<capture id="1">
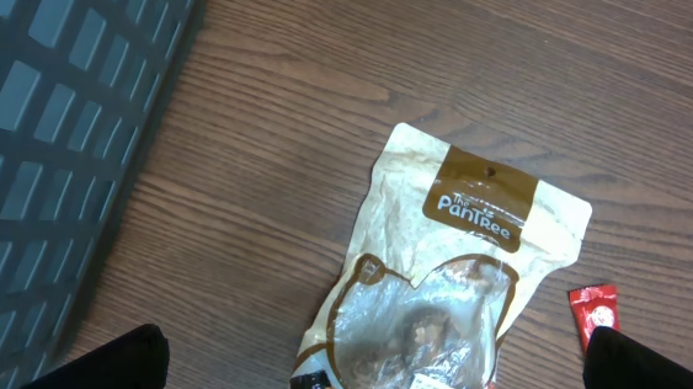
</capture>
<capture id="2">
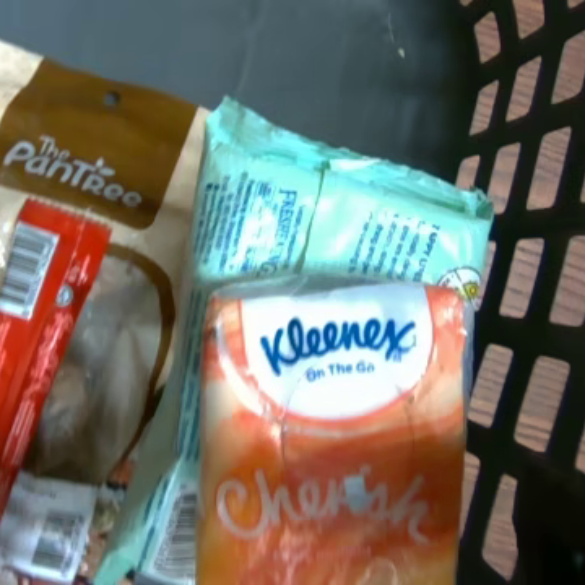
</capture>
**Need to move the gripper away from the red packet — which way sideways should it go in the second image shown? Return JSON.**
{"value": "right"}

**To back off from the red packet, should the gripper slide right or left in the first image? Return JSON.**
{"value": "left"}

